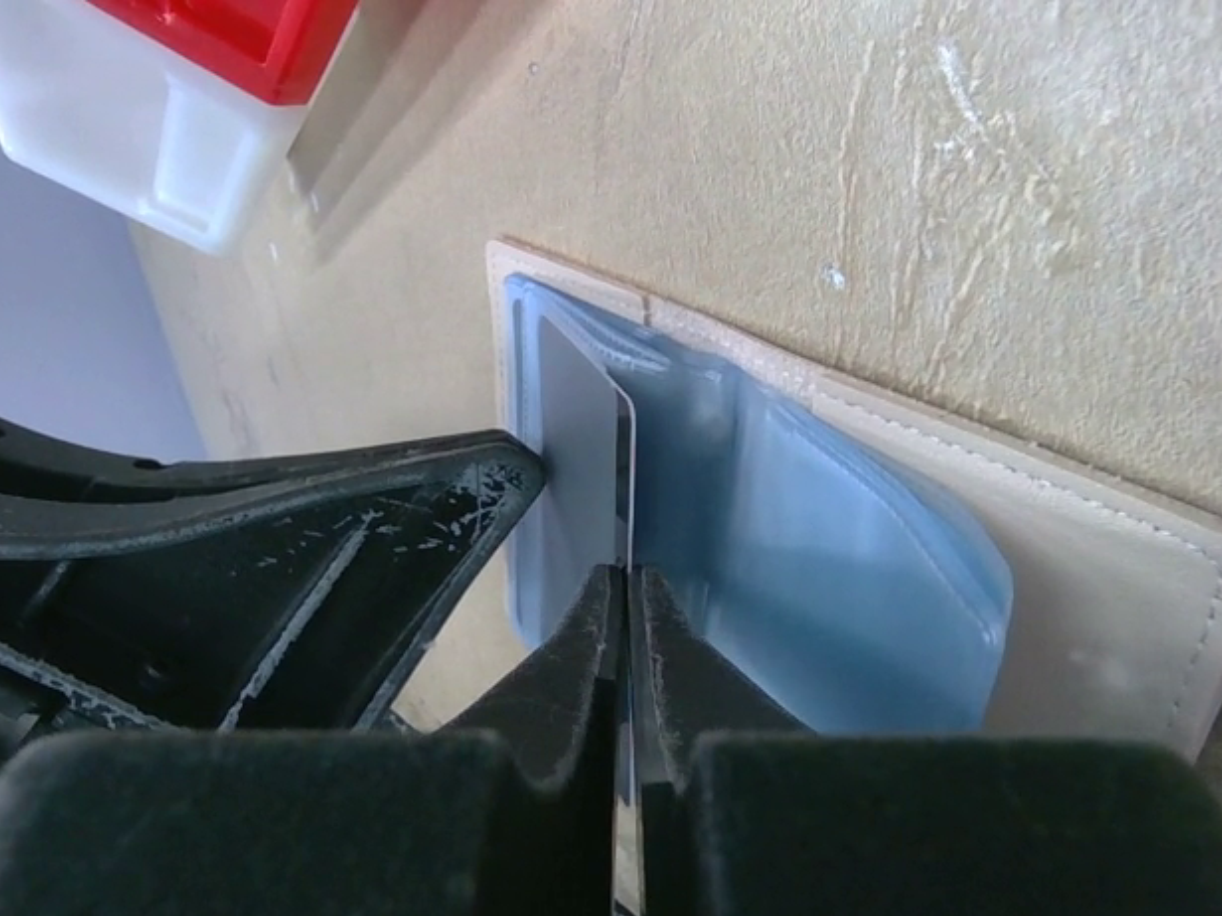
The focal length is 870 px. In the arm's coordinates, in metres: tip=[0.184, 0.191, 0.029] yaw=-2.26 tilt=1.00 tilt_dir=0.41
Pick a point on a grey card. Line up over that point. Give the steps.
Grey card: at (583, 448)
Spot straight below the gripper: (692, 552)
Error right in the picture ≈ -0.031 m
Error up in the picture ≈ 0.009 m
Picture right, in the arm's axes = (cos(yaw), sin(yaw)) = (cos(-2.26), sin(-2.26)) = (-0.636, -0.772)
Picture up, in the arm's axes = (-sin(yaw), cos(yaw)) = (0.772, -0.636)
Move = error right × picture right + error up × picture up = -0.031 × (-0.636, -0.772) + 0.009 × (0.772, -0.636) = (0.027, 0.018) m
Target = tip + move = (0.184, 0.191) + (0.027, 0.018) = (0.211, 0.209) m
Distance to move = √(0.027² + 0.018²) = 0.032 m
Lined up already (within 0.02 m)? 0.032 ≥ 0.02, so no
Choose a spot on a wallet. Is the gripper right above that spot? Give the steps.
Wallet: at (1089, 577)
Spot straight below the gripper: (692, 552)
Error right in the picture ≈ 0.064 m
Error up in the picture ≈ 0.027 m, ignoring height (the point only appears below the landing spot because of the viewpoint)
Picture right, in the arm's axes = (cos(yaw), sin(yaw)) = (cos(-2.26), sin(-2.26)) = (-0.636, -0.772)
Picture up, in the arm's axes = (-sin(yaw), cos(yaw)) = (0.772, -0.636)
Move = error right × picture right + error up × picture up = 0.064 × (-0.636, -0.772) + 0.027 × (0.772, -0.636) = (-0.020, -0.067) m
Target = tip + move = (0.184, 0.191) + (-0.020, -0.067) = (0.164, 0.124) m
Distance to move = √((-0.020)² + (-0.067)²) = 0.070 m
Lined up (within 0.02 m)? 0.070 ≥ 0.02, so no
